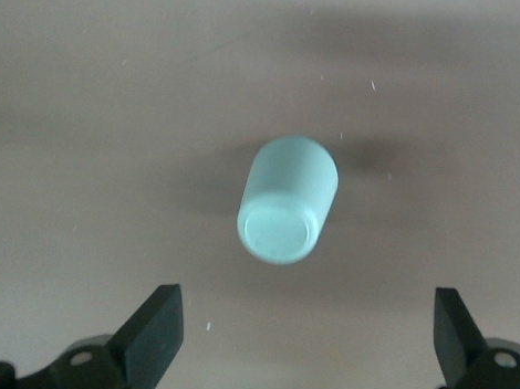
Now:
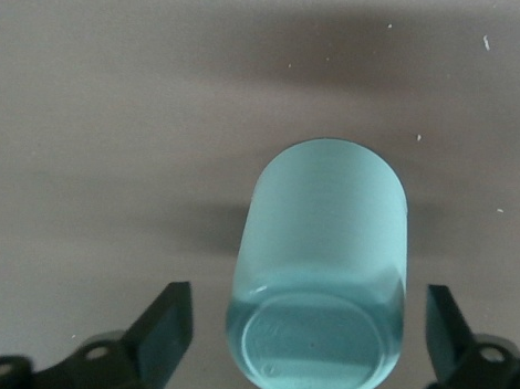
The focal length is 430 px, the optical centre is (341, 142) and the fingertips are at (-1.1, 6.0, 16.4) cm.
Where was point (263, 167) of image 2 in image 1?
[257, 154]
